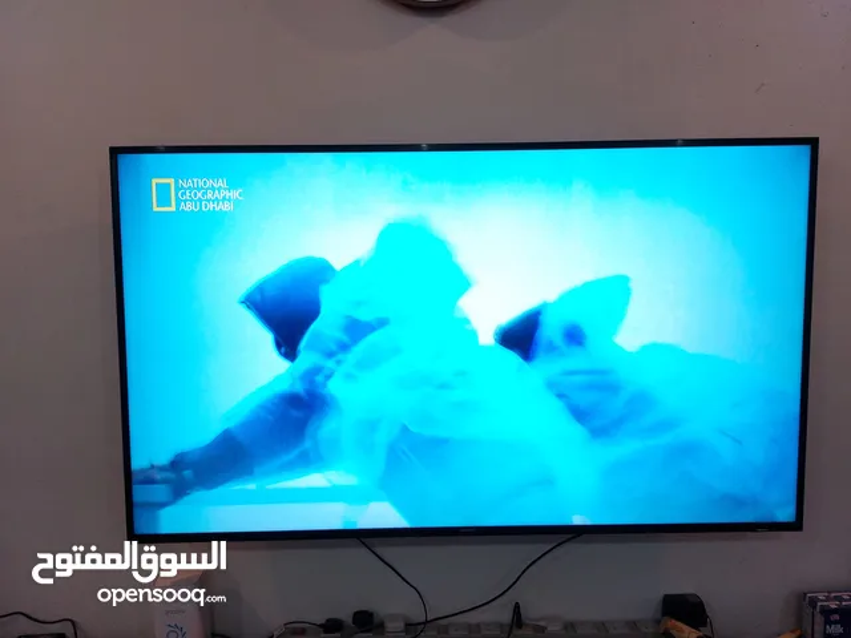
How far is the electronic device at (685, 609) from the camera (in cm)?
125.0
